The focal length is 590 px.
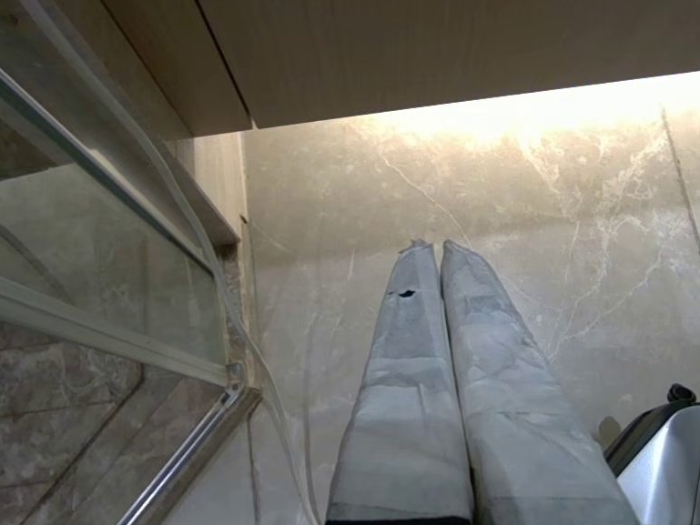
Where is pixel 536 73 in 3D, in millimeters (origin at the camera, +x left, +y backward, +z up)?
(-164, -513, 165)

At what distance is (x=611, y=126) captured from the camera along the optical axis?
743mm

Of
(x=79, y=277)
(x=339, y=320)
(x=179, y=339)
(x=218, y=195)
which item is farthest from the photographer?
(x=339, y=320)

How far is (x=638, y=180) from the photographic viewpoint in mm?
720

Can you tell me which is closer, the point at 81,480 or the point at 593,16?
the point at 593,16

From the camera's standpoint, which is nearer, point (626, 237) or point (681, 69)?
point (681, 69)

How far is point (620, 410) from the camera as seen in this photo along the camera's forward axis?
640mm

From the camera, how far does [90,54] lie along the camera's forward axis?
0.36m

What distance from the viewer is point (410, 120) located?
2.486ft

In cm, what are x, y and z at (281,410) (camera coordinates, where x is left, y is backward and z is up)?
(7.6, -66.5, -16.9)

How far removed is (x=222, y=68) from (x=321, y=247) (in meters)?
0.30

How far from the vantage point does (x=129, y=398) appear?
0.66m

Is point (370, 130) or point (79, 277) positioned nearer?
point (79, 277)

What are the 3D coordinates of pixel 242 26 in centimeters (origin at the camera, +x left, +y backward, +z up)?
(7.3, -42.0, 16.2)

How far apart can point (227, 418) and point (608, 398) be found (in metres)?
0.43

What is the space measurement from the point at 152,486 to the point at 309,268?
29.2 cm

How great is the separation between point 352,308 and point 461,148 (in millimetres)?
247

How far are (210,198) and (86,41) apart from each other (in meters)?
0.23

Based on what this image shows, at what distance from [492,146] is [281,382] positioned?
390 millimetres

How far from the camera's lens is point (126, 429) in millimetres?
648

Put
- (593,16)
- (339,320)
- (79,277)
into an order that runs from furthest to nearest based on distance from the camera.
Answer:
(339,320) > (593,16) > (79,277)

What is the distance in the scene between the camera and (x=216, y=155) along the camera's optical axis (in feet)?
2.03

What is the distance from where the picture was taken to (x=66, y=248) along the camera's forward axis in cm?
35.8
